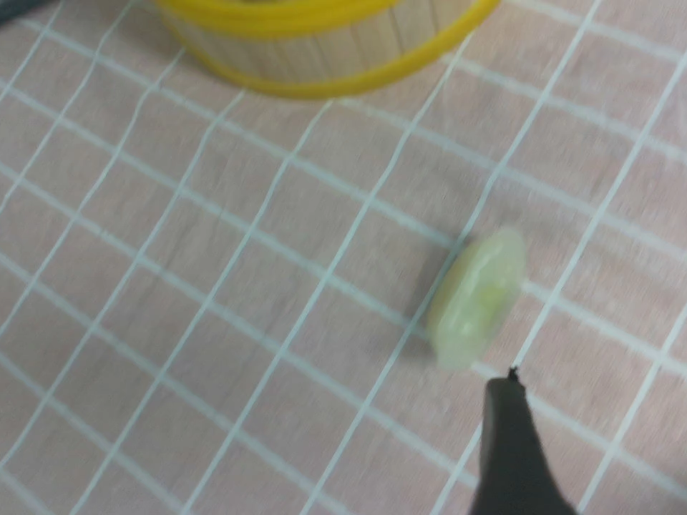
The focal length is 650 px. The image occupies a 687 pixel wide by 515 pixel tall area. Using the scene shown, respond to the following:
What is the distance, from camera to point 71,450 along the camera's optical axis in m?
0.326

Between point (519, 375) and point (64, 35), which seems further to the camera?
point (64, 35)

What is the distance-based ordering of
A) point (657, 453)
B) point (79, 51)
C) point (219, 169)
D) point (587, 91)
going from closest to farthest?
point (657, 453) → point (587, 91) → point (219, 169) → point (79, 51)

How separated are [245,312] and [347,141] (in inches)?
3.93

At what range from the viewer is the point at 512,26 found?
1.056 ft

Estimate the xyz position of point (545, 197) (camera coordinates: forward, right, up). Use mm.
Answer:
(295, 92, 27)

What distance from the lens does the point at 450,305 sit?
270 mm

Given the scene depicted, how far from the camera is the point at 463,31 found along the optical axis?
0.320m

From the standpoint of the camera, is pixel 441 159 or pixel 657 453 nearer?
pixel 657 453

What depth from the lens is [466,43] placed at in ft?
1.071

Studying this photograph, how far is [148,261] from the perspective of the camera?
1.130 ft

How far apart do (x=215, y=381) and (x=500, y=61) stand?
209mm

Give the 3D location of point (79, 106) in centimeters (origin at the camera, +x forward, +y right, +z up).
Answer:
(38.5, -15.3, 8.7)

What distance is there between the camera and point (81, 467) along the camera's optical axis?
32.2 cm

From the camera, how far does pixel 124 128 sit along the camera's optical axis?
1.219ft

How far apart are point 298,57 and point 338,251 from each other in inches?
3.63

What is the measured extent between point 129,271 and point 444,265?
166mm

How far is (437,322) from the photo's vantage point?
270mm

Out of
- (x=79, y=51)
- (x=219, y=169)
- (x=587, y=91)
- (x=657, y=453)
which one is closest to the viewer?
(x=657, y=453)

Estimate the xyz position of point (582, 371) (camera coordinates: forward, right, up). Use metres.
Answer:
(0.271, 0.101, -0.048)

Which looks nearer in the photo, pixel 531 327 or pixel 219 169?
pixel 531 327

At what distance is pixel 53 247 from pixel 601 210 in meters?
0.285

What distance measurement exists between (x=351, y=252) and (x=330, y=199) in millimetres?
30
